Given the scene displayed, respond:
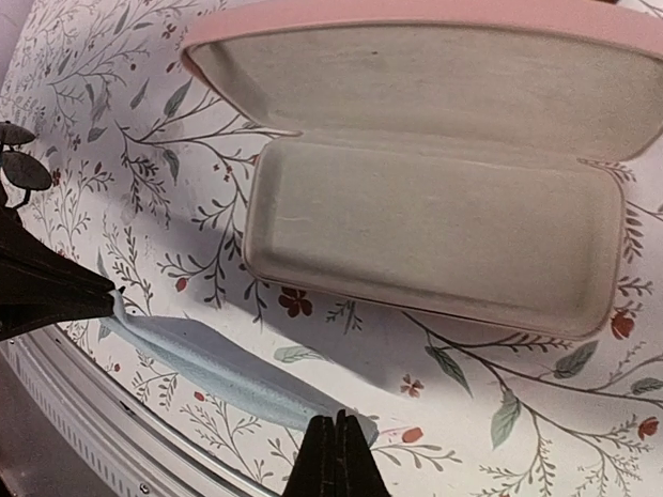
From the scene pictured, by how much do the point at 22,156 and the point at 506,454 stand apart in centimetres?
43.4

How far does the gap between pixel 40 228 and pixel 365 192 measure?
0.335 m

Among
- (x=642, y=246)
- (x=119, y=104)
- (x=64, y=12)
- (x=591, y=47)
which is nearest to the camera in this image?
(x=591, y=47)

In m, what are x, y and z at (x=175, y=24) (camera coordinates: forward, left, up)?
(0.216, 0.114, 0.164)

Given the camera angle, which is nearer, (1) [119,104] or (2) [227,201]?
(2) [227,201]

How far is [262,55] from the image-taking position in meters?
0.119

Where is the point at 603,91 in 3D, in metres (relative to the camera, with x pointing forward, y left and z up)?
(0.084, -0.084, 0.048)

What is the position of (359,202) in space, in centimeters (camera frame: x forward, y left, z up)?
(16.5, -1.3, 2.1)

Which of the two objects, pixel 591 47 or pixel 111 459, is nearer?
pixel 591 47

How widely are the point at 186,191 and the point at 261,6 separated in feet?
0.451

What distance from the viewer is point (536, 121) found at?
0.116 m

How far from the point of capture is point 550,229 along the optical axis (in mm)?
134

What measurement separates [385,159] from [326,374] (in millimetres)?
106

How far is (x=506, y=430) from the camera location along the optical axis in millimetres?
139

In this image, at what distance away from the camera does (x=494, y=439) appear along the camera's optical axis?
14.0cm

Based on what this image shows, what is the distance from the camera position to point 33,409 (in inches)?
12.22

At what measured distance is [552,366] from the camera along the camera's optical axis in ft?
0.434

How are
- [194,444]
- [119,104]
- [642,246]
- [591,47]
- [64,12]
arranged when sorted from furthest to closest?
[64,12], [119,104], [194,444], [642,246], [591,47]

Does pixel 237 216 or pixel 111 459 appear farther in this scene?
pixel 111 459

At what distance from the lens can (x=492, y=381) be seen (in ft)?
0.466

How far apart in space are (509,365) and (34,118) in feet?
1.637

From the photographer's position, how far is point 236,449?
0.632ft

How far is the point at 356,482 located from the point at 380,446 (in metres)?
0.112
